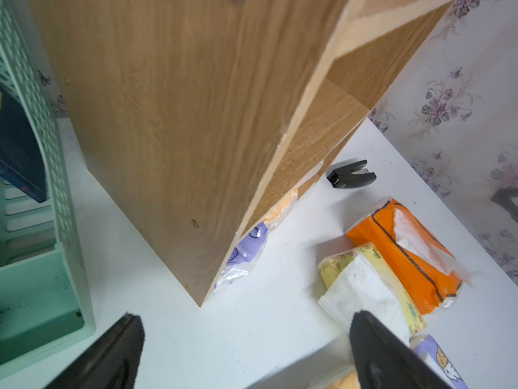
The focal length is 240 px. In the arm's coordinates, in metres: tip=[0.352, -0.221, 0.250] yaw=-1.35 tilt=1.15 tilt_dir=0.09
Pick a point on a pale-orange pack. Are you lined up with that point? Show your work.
Pale-orange pack: pixel (431, 287)
Where the gripper would land if lowered straight down: (191, 366)
Error right in the image ≈ 0.322 m
Error up in the image ≈ 0.087 m
Image right, in the arm's axes = (cos(yaw), sin(yaw)) = (cos(-1.35), sin(-1.35)) = (0.219, -0.976)
Image up, in the arm's axes = (-sin(yaw), cos(yaw)) = (0.976, 0.219)
Move = error right × image right + error up × image up = 0.322 × (0.219, -0.976) + 0.087 × (0.976, 0.219) = (0.155, -0.295) m
Goal = tip + move = (0.352, -0.221) + (0.155, -0.295) = (0.507, -0.516) m
Distance to move = √(0.155² + (-0.295)²) = 0.333 m
Lined up (within 0.02 m)? 0.333 ≥ 0.02, so no
